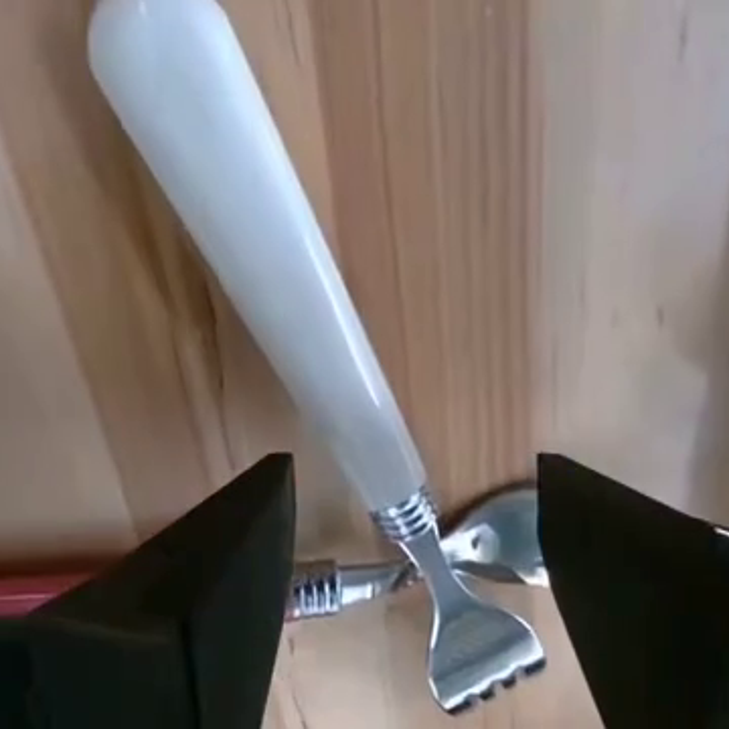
The fork near (x=167, y=53) is positioned to the gripper's left.
The scene depth at the fork near (x=167, y=53) is 8 cm.
